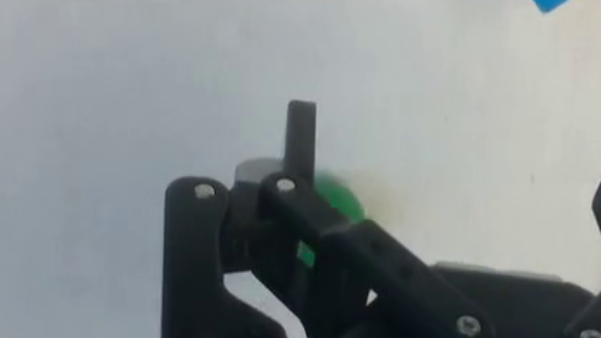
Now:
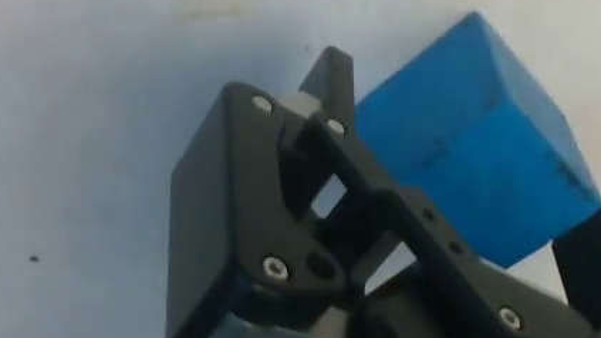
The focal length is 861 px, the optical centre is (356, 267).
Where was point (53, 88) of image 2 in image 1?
out of view
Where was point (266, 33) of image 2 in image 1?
out of view
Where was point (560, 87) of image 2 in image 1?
out of view
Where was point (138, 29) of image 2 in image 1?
out of view
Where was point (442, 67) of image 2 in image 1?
out of view
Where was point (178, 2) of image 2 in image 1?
out of view
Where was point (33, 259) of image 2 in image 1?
out of view
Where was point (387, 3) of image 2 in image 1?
out of view
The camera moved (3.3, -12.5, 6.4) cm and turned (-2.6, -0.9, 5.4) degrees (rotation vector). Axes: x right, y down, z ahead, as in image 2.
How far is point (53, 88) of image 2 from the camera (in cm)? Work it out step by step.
In image 1: out of view, so can't triangulate
Estimated depth ≈ 26.0 cm
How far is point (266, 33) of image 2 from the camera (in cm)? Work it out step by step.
In image 1: out of view, so can't triangulate
Estimated depth ≈ 25.3 cm
